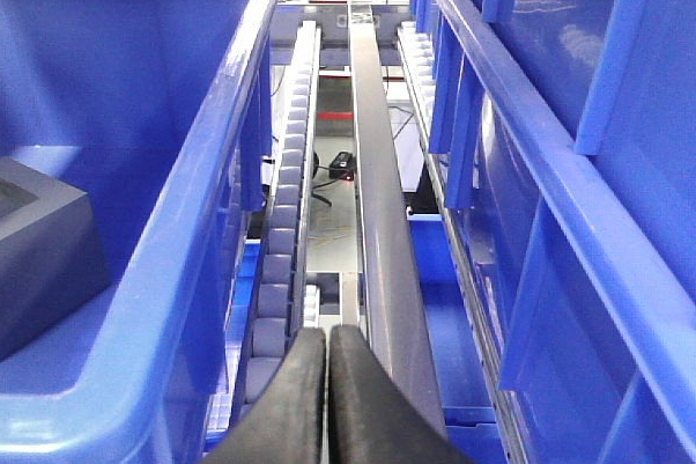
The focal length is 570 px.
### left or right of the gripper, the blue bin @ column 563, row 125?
right

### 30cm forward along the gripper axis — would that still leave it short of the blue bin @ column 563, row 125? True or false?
false

